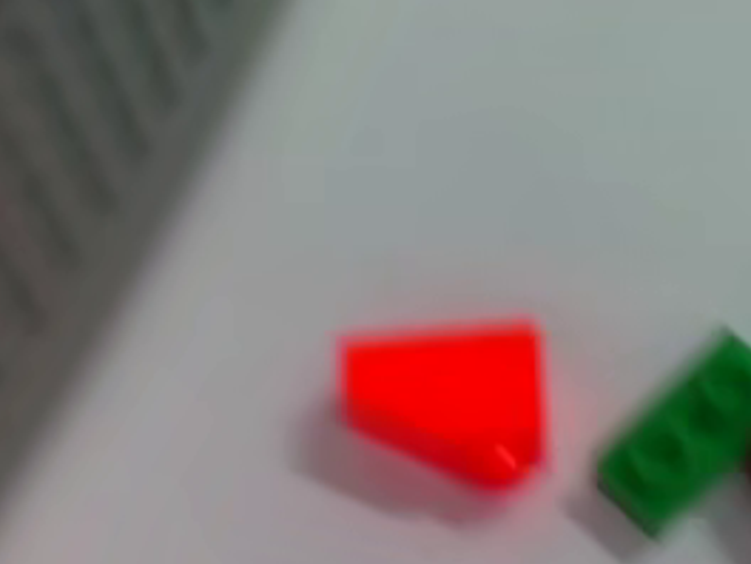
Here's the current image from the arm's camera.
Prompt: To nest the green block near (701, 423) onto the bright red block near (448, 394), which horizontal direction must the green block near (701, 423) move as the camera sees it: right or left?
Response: Left

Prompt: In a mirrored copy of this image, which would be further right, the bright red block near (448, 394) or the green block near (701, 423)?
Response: The bright red block

